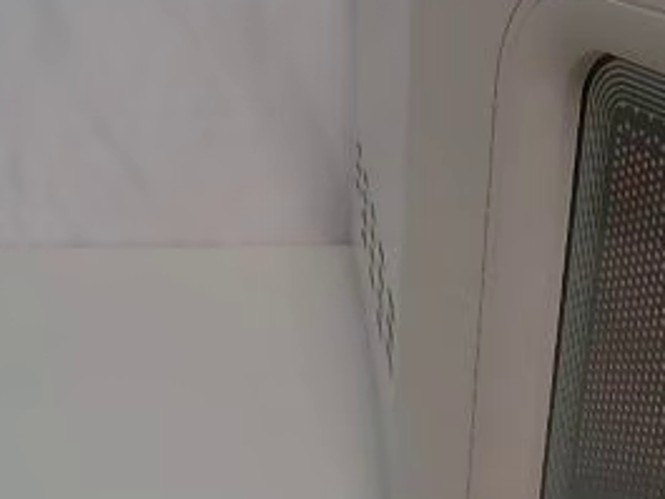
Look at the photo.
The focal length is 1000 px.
| farther of the surface at column 277, row 457 and the surface at column 523, row 437 | The surface at column 277, row 457 |
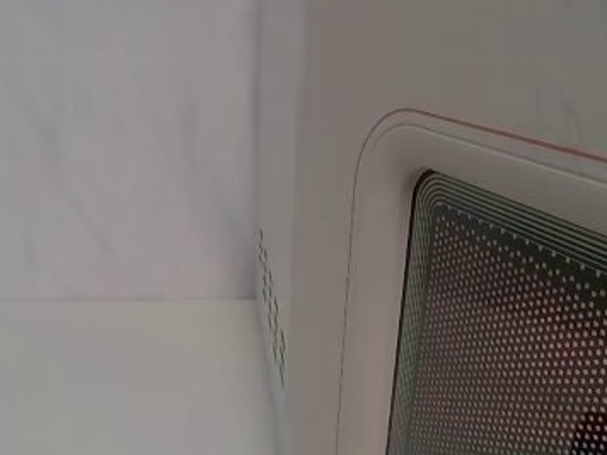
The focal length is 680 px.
| farther of the surface at column 70, row 397 and the surface at column 229, row 113 | The surface at column 229, row 113 |
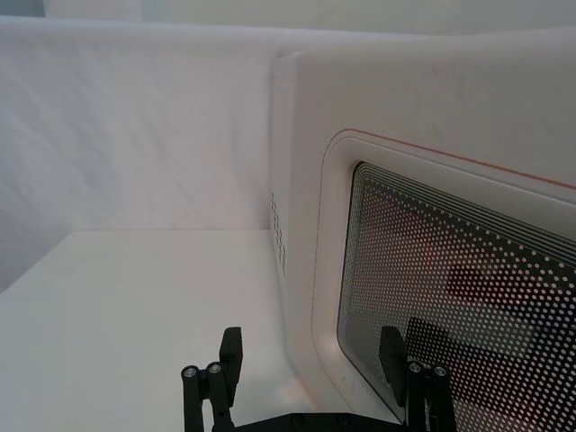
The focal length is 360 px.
| farther of the surface at column 153, row 311 and the surface at column 341, row 25 | The surface at column 341, row 25 |
